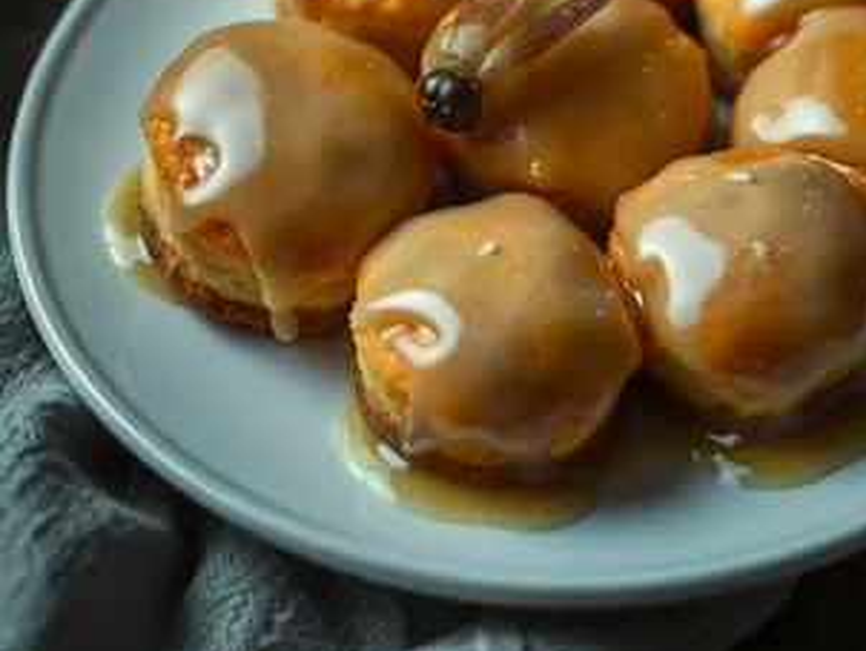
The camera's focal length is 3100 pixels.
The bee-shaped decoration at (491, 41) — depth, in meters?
0.593
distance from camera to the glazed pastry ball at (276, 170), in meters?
0.574
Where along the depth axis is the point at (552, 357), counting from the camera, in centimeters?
55.0
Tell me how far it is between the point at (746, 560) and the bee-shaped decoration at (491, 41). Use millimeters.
113
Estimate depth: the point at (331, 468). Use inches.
22.3
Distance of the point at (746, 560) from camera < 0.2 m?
no
